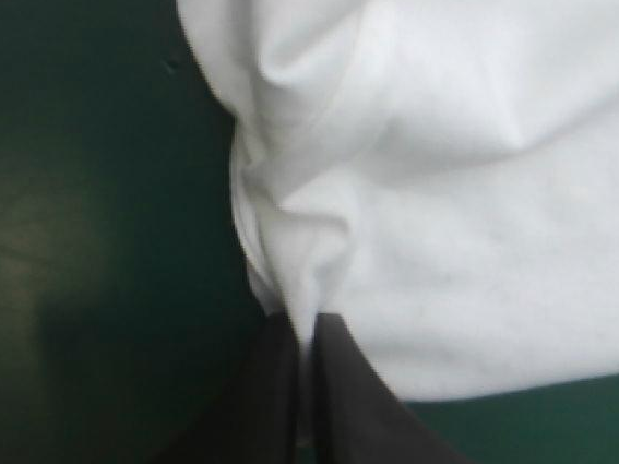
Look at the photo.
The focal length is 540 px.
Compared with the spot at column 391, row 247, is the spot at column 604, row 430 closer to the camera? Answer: no
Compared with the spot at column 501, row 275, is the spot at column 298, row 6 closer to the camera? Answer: yes
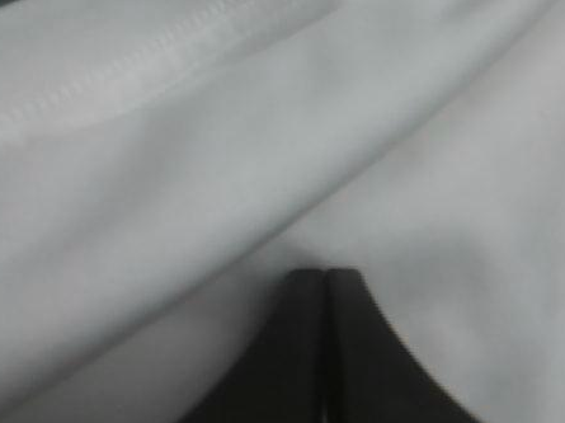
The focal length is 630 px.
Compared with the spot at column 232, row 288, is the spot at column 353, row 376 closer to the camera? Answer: yes
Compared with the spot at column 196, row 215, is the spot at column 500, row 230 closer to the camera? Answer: no
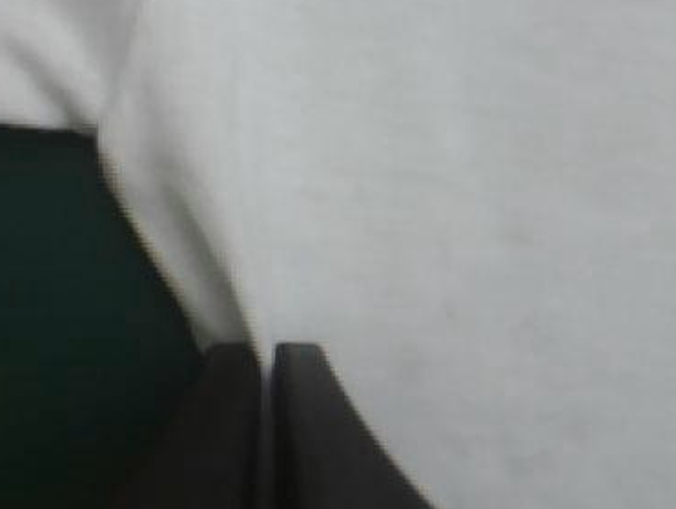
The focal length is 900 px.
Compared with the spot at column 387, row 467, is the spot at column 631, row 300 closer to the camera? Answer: no
